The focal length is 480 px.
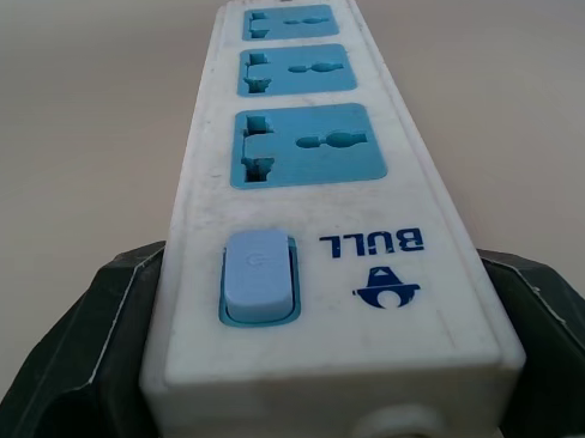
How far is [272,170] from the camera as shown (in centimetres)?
9.9

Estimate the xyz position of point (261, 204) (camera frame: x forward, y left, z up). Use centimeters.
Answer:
(9.1, 0.6, 0.3)

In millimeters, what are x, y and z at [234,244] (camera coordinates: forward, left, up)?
(79, 10, -4)

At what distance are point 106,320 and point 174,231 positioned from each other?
0.025 m

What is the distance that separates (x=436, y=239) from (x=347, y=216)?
0.016 m

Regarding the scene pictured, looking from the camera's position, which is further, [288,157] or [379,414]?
[288,157]

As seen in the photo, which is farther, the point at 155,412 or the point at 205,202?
the point at 205,202

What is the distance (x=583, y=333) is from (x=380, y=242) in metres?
0.032

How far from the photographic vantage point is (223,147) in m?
0.108

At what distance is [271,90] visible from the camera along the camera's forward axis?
0.419 feet

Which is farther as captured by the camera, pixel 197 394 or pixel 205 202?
pixel 205 202

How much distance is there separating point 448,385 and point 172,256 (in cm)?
4.8

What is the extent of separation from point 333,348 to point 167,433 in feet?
0.090

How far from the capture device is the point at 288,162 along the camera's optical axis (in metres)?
0.102

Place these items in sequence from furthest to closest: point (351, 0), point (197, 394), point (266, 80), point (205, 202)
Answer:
point (351, 0) > point (266, 80) > point (205, 202) > point (197, 394)

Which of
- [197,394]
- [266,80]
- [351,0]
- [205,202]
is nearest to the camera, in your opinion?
[197,394]

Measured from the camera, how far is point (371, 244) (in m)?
0.081

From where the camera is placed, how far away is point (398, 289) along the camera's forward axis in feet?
0.243

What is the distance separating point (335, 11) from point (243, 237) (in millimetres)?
128

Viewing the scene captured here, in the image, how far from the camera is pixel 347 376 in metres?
0.065

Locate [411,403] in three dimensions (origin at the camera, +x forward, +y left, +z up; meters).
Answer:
(0.069, -0.017, -0.027)

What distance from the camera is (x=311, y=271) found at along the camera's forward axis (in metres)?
0.078

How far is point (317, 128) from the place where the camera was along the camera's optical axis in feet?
0.368
